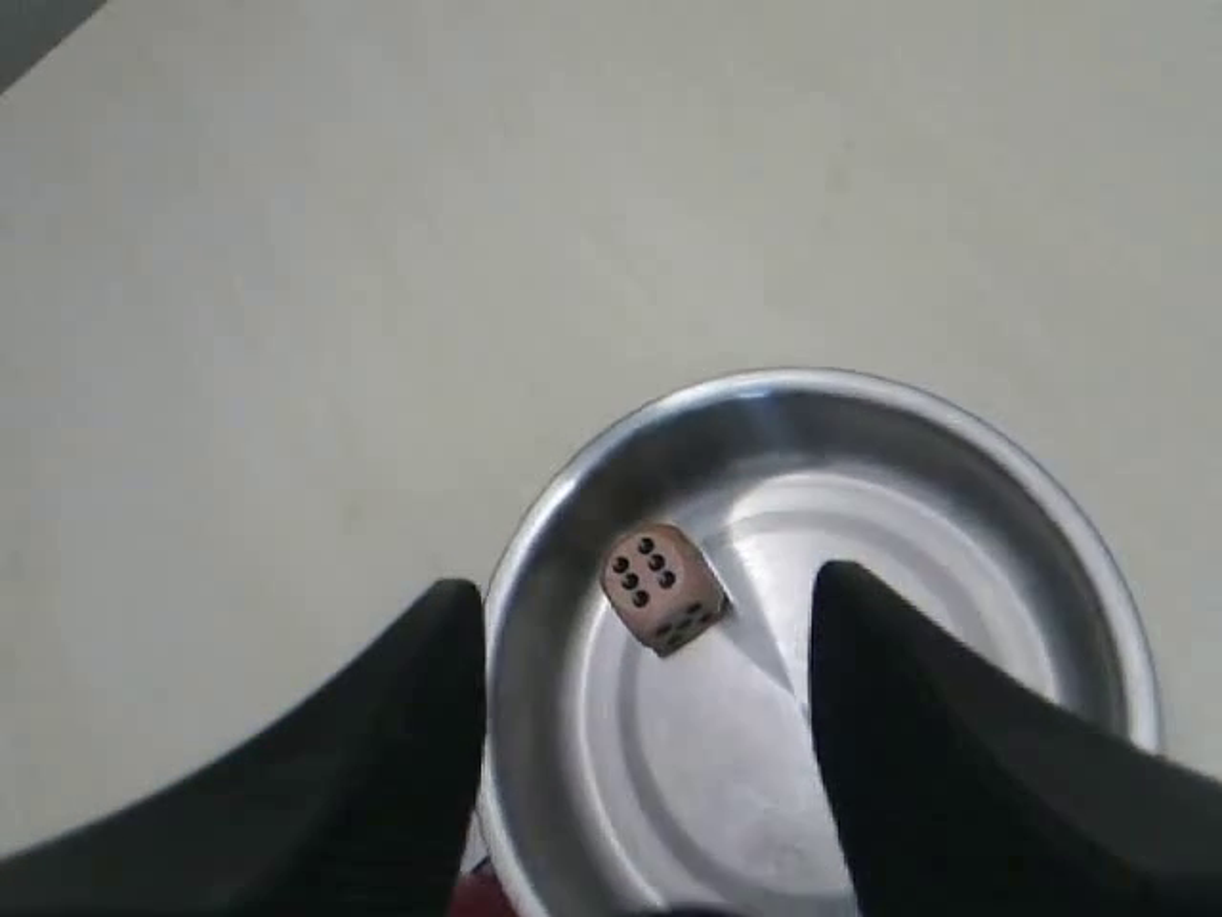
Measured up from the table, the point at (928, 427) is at 3.8 centimeters.
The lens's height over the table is 30.0 centimeters.
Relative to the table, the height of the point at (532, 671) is 2.3 centimeters.
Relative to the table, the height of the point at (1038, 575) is 2.0 centimeters.
